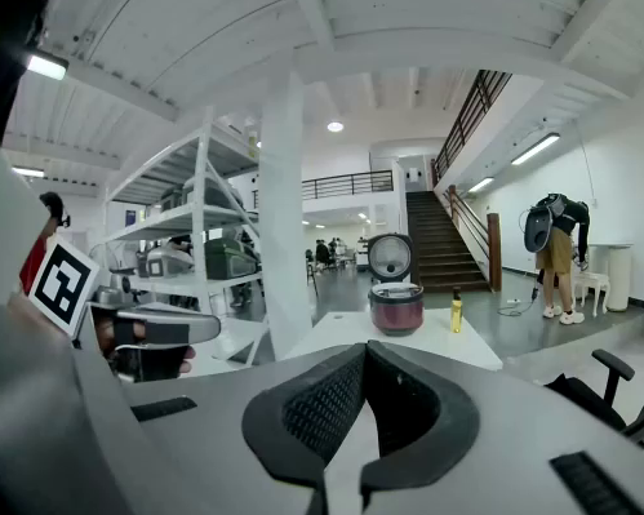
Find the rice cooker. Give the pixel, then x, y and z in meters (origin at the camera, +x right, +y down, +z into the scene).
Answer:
(394, 303), at (0.280, 0.188, 0.722)

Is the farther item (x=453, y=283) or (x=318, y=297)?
(x=318, y=297)

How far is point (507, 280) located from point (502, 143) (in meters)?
2.521

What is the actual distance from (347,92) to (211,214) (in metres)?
5.559

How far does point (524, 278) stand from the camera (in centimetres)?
252.3

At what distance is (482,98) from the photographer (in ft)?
6.305

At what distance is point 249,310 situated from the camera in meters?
3.347

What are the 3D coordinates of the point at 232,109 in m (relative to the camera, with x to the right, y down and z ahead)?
(-0.951, -1.430, 1.631)

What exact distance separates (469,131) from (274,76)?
11.917ft

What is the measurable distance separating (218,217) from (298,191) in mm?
583

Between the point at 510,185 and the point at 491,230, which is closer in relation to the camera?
the point at 491,230

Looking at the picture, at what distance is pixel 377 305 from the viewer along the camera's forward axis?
781mm

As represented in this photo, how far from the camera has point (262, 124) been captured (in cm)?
128.9

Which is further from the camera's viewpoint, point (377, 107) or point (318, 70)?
point (377, 107)

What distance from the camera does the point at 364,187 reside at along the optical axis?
6.237 metres

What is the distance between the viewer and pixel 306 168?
6690mm

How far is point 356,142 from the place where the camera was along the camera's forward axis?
595.1 centimetres

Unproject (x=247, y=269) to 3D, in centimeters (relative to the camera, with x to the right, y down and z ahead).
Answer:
(-49.7, 7.8, 130.0)
